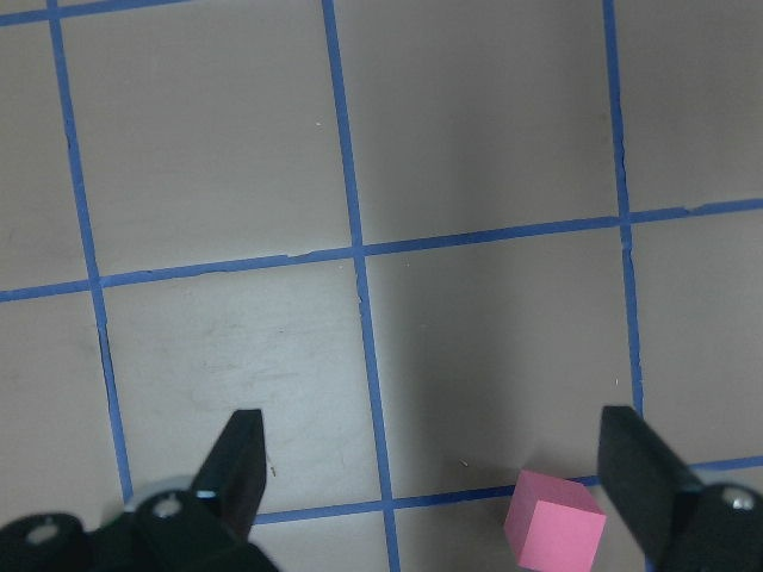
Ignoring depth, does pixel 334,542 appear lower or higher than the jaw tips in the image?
In the image, pixel 334,542 appears lower than the jaw tips.
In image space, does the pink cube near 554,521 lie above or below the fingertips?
The pink cube near 554,521 appears below the fingertips in the picture.
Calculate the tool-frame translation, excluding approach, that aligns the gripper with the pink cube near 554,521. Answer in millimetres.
Shift 116 mm to the right and 211 mm down.
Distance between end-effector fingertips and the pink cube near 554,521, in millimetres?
That's about 354 mm.
